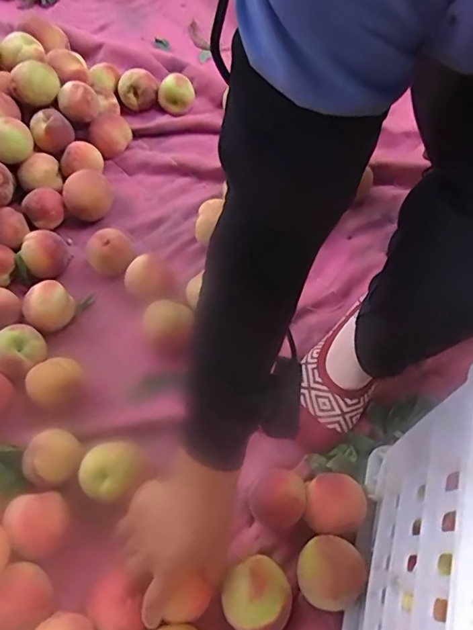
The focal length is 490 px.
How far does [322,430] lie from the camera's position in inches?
22.32

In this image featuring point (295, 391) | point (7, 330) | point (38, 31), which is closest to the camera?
point (295, 391)

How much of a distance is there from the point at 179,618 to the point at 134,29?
97.0cm

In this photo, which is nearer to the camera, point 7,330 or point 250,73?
point 250,73

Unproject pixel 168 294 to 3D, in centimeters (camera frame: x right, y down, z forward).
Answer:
(-9.2, -2.8, 66.7)

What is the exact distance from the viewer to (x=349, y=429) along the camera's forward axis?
576mm

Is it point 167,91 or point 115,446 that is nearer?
point 115,446

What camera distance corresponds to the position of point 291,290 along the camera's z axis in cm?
37.1

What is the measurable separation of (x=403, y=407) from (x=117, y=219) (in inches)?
18.56

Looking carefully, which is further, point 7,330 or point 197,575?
point 7,330

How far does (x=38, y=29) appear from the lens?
2.592 ft

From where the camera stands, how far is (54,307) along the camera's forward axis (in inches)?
24.27

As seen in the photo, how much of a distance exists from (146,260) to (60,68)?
34.5 centimetres

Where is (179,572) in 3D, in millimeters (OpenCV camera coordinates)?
(-51, 232, 442)

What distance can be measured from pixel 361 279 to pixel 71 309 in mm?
388

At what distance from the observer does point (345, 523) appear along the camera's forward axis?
1.644 ft

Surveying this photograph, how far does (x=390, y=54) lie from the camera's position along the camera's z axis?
0.22 m

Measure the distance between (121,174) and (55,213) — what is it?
13.7 centimetres

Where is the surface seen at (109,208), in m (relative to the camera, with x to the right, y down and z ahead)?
(-0.189, -0.158, 0.729)

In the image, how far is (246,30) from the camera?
0.23 meters

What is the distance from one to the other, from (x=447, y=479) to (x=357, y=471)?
0.23 m

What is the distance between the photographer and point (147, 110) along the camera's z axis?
2.736 ft

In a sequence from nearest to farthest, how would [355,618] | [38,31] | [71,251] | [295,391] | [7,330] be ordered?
[295,391] → [355,618] → [7,330] → [71,251] → [38,31]
